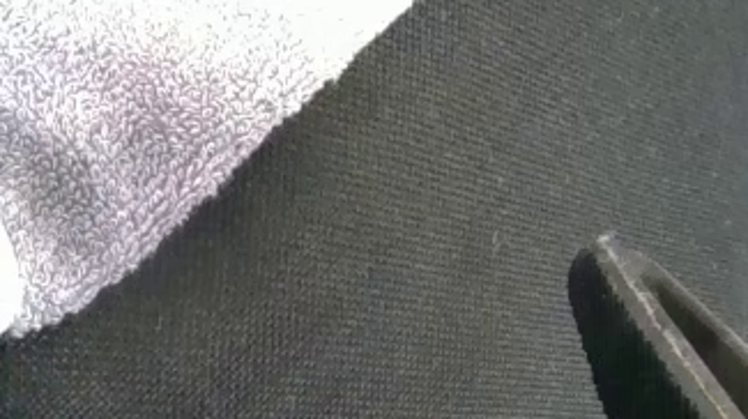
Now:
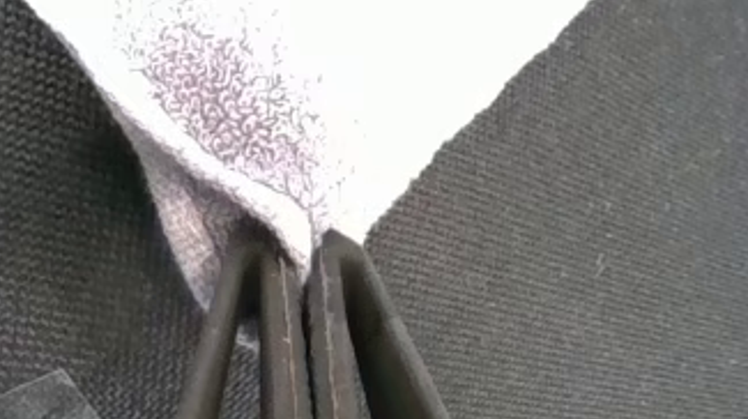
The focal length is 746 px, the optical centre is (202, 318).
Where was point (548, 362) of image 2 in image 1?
[443, 348]
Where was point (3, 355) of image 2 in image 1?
out of view
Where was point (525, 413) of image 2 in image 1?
[420, 402]
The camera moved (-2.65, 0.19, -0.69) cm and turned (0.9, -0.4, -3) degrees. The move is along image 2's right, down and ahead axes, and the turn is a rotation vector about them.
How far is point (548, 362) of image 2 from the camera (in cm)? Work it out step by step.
Match in image 1: (443, 348)
Lens distortion: small
With the camera's turn undone = (443, 348) rotated by (-0.9, 0.4, 3) degrees = (447, 373)
Shift in x = 447 - 548 = -101 px
Pixels from centre = 447 - 202 = 245 px
Depth = (focal length · move right - pixels from centre · move ahead) / shift = (746 · (-2.65) - 245 · (-0.69)) / (-101) = (-1976.9 - (-169.05)) / (-101) = -1807.85 / (-101) = 17.9 cm
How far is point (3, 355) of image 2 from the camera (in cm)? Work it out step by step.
Match in image 1: out of view, so can't triangulate
Depth by eye ≈ 11.6 cm
